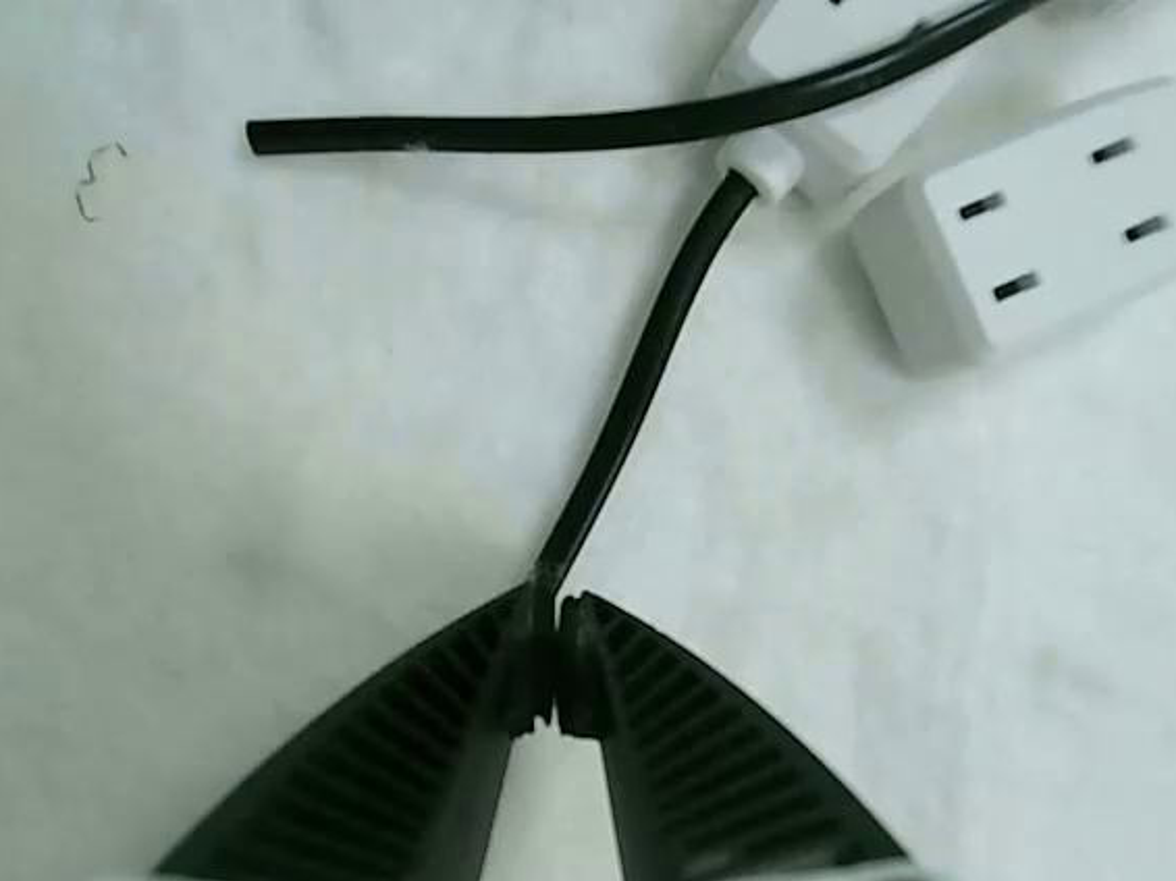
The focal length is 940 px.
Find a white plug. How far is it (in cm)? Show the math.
Position in the image: (996, 248)
Opposite edges: (1016, 136), (1092, 311)
Size in the image = √((1092 - 1016)² + (311 - 136)²) = 191 px
Actual size ≈ 2.6 cm
Distance from the camera = focal length · actual size / size in the image = 940 · 2.6 / 191 = 12.8 cm
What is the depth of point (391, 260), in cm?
14.0
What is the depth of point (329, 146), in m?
0.138
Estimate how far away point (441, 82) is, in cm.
14.2
